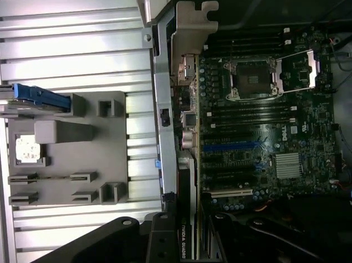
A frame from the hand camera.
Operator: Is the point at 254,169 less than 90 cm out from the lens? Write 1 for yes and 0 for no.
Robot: 1
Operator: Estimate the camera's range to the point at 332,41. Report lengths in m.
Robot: 0.39 m
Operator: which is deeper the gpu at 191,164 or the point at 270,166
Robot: the point at 270,166
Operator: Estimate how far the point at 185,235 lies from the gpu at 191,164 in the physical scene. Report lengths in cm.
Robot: 5 cm
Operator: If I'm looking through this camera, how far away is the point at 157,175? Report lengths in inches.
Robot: 16 in
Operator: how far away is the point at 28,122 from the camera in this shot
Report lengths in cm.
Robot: 41 cm
